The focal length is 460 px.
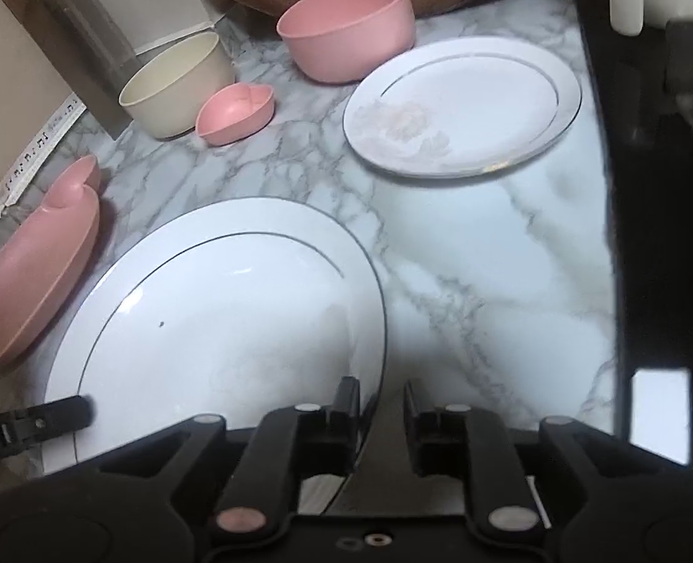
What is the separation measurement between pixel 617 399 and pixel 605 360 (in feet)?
0.06

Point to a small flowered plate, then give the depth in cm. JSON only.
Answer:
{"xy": [465, 105], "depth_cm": 28.5}

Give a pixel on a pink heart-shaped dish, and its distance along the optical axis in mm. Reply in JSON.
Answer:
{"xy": [234, 105], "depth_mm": 386}

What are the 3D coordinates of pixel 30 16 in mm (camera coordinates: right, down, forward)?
(-338, -273, 338)

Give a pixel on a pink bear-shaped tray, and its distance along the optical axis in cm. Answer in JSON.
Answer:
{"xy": [30, 280], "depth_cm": 36.3}

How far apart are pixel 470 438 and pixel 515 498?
2.2 cm

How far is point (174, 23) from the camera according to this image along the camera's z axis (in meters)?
0.44

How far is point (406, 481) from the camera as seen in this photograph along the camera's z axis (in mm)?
173

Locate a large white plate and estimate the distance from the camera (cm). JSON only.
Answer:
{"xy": [216, 328], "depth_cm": 24.3}

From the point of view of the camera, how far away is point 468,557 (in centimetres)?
5.0

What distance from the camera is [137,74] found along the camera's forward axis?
1.350 feet

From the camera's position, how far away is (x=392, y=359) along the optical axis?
208mm

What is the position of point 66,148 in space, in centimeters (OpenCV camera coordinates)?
(-30.8, -14.4, 42.4)

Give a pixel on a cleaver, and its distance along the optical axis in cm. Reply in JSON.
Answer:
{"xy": [54, 36], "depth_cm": 37.4}

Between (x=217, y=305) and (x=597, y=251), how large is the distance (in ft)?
0.66

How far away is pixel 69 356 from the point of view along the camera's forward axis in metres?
0.24

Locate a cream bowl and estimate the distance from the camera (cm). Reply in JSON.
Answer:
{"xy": [179, 85], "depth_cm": 35.5}

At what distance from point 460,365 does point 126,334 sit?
0.19m

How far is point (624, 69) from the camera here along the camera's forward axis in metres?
0.26

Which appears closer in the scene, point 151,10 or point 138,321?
point 138,321

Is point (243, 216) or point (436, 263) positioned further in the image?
point (243, 216)

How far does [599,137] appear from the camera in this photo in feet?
0.78

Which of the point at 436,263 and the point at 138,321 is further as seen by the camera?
the point at 138,321
